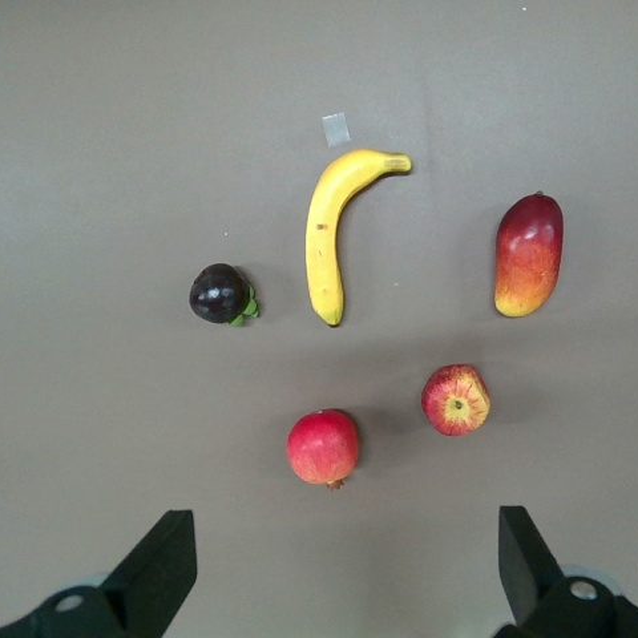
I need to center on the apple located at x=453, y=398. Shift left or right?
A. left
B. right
B.

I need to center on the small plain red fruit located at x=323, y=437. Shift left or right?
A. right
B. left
B.

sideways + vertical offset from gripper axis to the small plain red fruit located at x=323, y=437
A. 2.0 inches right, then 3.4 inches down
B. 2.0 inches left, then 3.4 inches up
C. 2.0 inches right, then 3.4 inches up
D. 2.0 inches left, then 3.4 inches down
D.

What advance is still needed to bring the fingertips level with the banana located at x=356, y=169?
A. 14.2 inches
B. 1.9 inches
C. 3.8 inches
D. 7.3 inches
A.

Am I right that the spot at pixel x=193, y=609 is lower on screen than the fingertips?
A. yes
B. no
A.

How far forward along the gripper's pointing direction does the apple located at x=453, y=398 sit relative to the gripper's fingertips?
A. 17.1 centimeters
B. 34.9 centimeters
B.

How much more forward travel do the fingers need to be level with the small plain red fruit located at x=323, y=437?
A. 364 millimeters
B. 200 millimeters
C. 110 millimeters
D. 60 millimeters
A.

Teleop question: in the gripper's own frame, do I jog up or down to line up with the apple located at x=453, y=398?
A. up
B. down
B.

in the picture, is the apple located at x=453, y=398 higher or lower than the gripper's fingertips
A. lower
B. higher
B.

